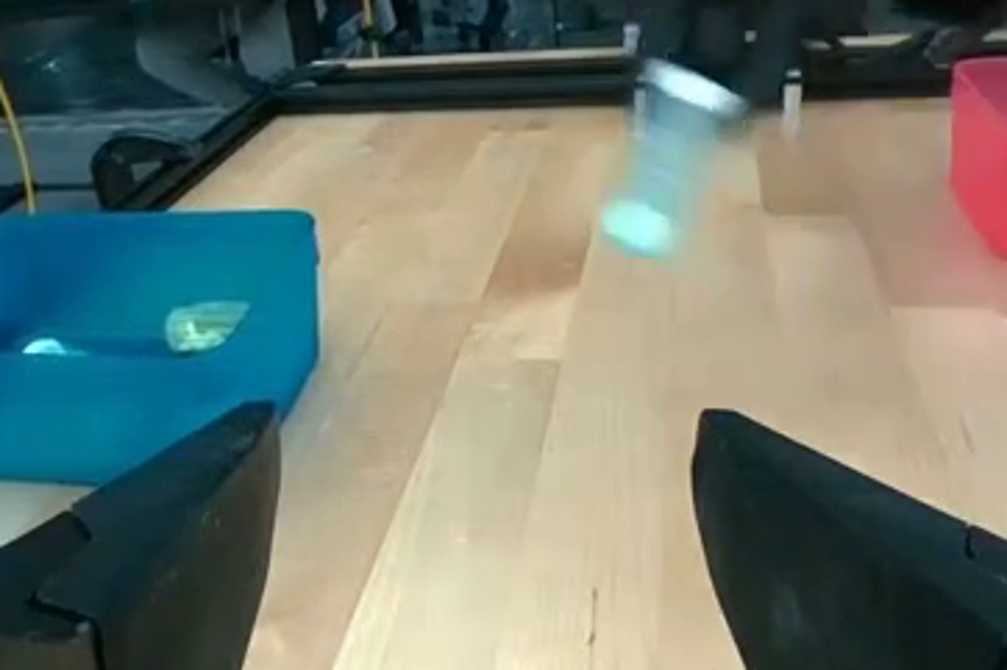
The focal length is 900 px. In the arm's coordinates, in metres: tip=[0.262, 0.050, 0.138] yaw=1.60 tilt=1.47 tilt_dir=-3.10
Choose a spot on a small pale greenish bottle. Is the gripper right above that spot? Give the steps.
Small pale greenish bottle: at (660, 140)
Going straight down, the gripper lands: below the picture
Gap right in the picture ≈ 0.072 m
Gap up in the picture ≈ 0.205 m
Picture right, in the arm's axes = (cos(yaw), sin(yaw)) = (cos(1.60), sin(1.60)) = (-0.029, 1.000)
Picture up, in the arm's axes = (-sin(yaw), cos(yaw)) = (-1.000, -0.029)
Move = gap right · picture right + gap up · picture up = 0.072 · (-0.029, 1.000) + 0.205 · (-1.000, -0.029) = (-0.207, 0.066) m
Goal = tip + move = (0.262, 0.050) + (-0.207, 0.066) = (0.055, 0.116) m
Distance to move = √((-0.207)² + 0.066²) = 0.217 m
Lined up (within 0.02 m)? 0.217 ≥ 0.02, so no
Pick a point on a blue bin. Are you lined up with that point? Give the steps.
Blue bin: at (137, 412)
Going straight down, the gripper lands: below the picture
Gap right in the picture ≈ -0.120 m
Gap up in the picture ≈ 0.187 m
Picture right, in the arm's axes = (cos(yaw), sin(yaw)) = (cos(1.60), sin(1.60)) = (-0.029, 1.000)
Picture up, in the arm's axes = (-sin(yaw), cos(yaw)) = (-1.000, -0.029)
Move = gap right · picture right + gap up · picture up = -0.120 · (-0.029, 1.000) + 0.187 · (-1.000, -0.029) = (-0.184, -0.125) m
Goal = tip + move = (0.262, 0.050) + (-0.184, -0.125) = (0.078, -0.075) m
Distance to move = √((-0.184)² + (-0.125)²) = 0.222 m
Lined up (within 0.02 m)? 0.222 ≥ 0.02, so no
